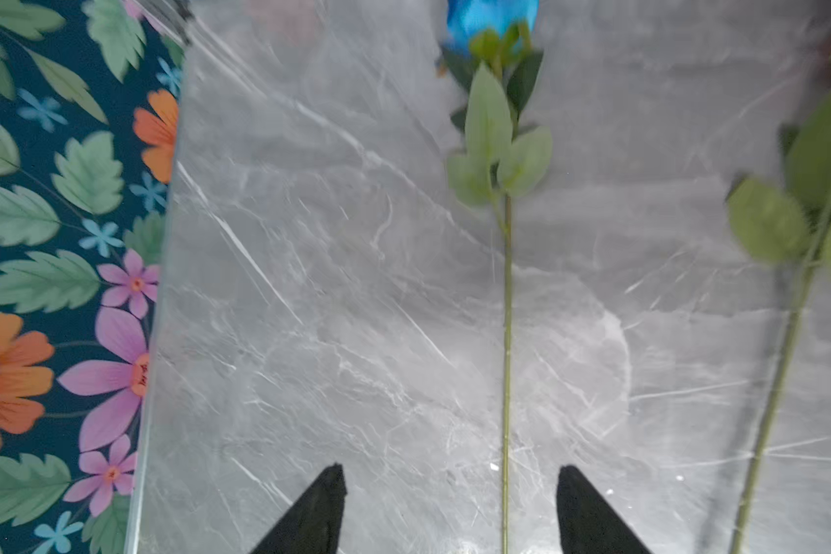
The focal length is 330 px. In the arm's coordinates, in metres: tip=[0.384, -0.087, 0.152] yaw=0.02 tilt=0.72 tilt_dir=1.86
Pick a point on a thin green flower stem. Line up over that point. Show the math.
Thin green flower stem: at (803, 281)
Where the gripper would land: (493, 424)
Offset right in the picture ≈ 0.183 m
Offset up in the picture ≈ 0.079 m
Picture right, in the arm's axes = (cos(yaw), sin(yaw)) = (cos(0.02), sin(0.02)) = (1.000, 0.020)
Picture up, in the arm's axes = (-sin(yaw), cos(yaw)) = (-0.020, 1.000)
Move = offset right × picture right + offset up × picture up = 0.183 × (1.000, 0.020) + 0.079 × (-0.020, 1.000) = (0.181, 0.083) m
New position = tip + move = (0.384, -0.087) + (0.181, 0.083) = (0.565, -0.004) m
Length of the move = √(0.181² + 0.083²) = 0.199 m
Lined up to begin with (within 0.02 m)? 0.199 ≥ 0.02, so no
